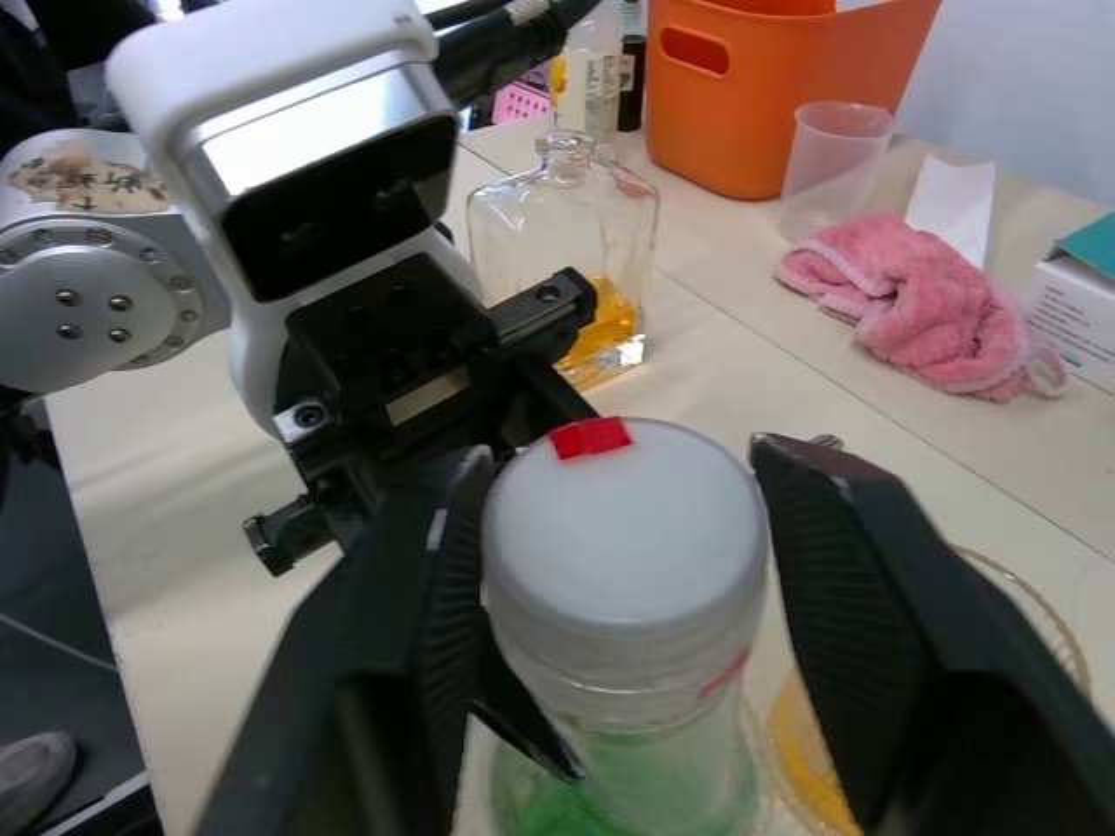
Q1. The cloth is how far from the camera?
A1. 40.1 centimeters

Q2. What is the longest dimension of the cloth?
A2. 16.6 centimeters

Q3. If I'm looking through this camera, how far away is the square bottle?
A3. 34.3 centimeters

